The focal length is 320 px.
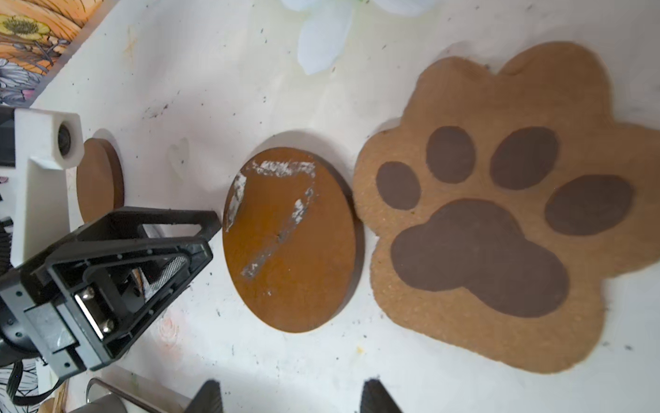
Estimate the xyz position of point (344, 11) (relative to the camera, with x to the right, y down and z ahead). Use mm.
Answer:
(6, -101, 181)

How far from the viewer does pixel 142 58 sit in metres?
0.29

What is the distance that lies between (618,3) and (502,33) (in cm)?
3.3

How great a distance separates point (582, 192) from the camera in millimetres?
127

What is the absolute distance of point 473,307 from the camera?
14.8cm

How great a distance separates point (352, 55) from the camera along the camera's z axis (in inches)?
7.07

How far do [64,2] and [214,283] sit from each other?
1.280ft

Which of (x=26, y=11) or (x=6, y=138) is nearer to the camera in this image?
(x=6, y=138)

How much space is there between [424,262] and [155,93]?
0.28 metres

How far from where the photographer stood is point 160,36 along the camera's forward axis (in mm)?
277

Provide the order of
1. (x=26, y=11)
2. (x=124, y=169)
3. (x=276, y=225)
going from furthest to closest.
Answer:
(x=26, y=11) > (x=124, y=169) > (x=276, y=225)

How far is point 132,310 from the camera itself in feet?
0.63

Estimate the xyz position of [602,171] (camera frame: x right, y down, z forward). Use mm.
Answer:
(94, -11, 125)

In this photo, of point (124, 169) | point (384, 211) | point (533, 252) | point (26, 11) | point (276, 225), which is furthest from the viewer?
point (26, 11)

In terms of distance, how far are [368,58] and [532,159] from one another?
0.297 feet

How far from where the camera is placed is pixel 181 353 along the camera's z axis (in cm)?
28.0

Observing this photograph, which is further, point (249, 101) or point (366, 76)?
point (249, 101)

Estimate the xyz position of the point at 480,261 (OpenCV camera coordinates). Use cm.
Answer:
(6.3, 2.3, 14.5)

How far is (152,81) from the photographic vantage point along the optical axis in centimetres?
28.6

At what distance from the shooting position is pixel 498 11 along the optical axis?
14.5cm

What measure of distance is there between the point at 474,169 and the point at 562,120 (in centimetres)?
3.2

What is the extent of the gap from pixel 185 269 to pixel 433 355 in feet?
0.47

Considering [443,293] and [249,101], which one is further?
[249,101]
